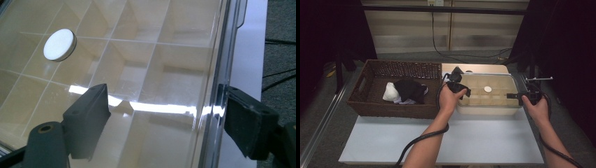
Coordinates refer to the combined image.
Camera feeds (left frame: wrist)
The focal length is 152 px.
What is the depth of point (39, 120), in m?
0.17
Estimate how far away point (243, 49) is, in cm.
17.4
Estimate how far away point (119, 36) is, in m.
0.19
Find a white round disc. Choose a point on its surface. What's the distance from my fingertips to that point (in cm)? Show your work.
Where the fingertips would meet: at (159, 92), depth ≈ 11.2 cm
White round disc: at (59, 44), depth ≈ 14.7 cm
Forward = object depth - fingertip depth = 14.7 - 11.2 = 3.5 cm
Right of the fingertips ≈ -9.5 cm
Down from the fingertips ≈ -4.5 cm
Total distance = √(forward² + right² + down²) = √(3.5² + (-9.5)² + (-4.5)²) = 11.1 cm
